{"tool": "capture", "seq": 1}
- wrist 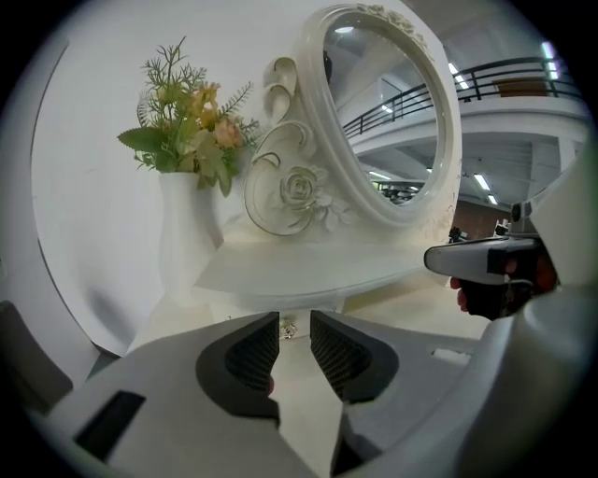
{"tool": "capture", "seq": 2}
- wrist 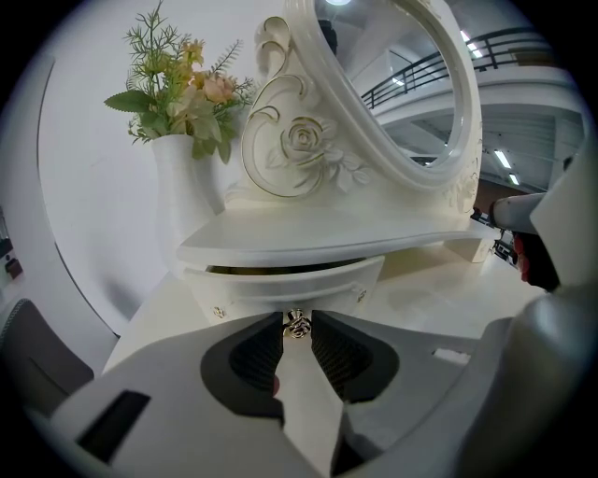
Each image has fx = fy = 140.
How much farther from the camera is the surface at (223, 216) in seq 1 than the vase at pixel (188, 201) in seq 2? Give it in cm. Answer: 8.2 centimetres
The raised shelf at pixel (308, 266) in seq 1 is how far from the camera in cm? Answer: 18.2 centimetres
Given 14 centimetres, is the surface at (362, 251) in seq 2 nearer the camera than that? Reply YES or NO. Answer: YES
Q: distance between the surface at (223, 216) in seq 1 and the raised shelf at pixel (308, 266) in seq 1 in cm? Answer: 17.3 centimetres
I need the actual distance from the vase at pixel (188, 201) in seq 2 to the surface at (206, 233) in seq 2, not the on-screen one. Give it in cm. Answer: 7.7 centimetres
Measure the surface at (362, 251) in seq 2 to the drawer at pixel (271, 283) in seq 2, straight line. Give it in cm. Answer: 7.3 centimetres
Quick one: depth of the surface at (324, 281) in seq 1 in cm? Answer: 15.0 centimetres
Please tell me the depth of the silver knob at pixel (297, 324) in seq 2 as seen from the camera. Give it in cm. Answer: 10.3 centimetres
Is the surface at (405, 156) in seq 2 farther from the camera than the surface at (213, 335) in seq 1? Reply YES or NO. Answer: YES
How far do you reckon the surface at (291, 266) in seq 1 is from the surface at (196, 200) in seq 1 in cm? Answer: 16.2 centimetres
